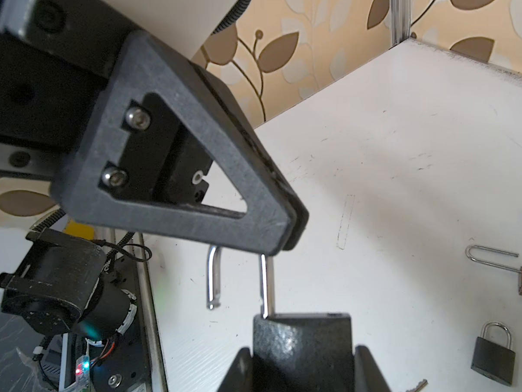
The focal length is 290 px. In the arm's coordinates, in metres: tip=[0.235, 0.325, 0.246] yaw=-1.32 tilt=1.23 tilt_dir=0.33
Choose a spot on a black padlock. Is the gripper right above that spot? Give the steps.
Black padlock: pixel (301, 377)
Spot straight below the gripper: (301, 363)
Error right in the image ~ 0.002 m
Error up in the image ~ -0.006 m
Image right, in the arm's axes = (cos(yaw), sin(yaw)) = (cos(-1.32), sin(-1.32)) = (0.248, -0.969)
Image up, in the arm's axes = (-sin(yaw), cos(yaw)) = (0.969, 0.248)
Move = error right * image right + error up * image up = 0.002 * (0.248, -0.969) + (-0.006) * (0.969, 0.248) = (-0.005, -0.003) m
Goal = tip + move = (0.235, 0.325) + (-0.005, -0.003) = (0.230, 0.322) m
Length of the move = sqrt((-0.005)**2 + (-0.003)**2) = 0.006 m
Lined up (within 0.02 m)? 0.006 < 0.02, so yes
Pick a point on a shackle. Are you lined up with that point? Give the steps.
Shackle: pixel (267, 281)
Spot straight below the gripper: (301, 363)
Error right in the image ~ -0.010 m
Error up in the image ~ 0.022 m
Image right, in the arm's axes = (cos(yaw), sin(yaw)) = (cos(-1.32), sin(-1.32)) = (0.248, -0.969)
Image up, in the arm's axes = (-sin(yaw), cos(yaw)) = (0.969, 0.248)
Move = error right * image right + error up * image up = -0.010 * (0.248, -0.969) + 0.022 * (0.969, 0.248) = (0.019, 0.015) m
Goal = tip + move = (0.235, 0.325) + (0.019, 0.015) = (0.254, 0.340) m
Length of the move = sqrt(0.019**2 + 0.015**2) = 0.024 m
Lined up (within 0.02 m)? 0.024 >= 0.02, so no
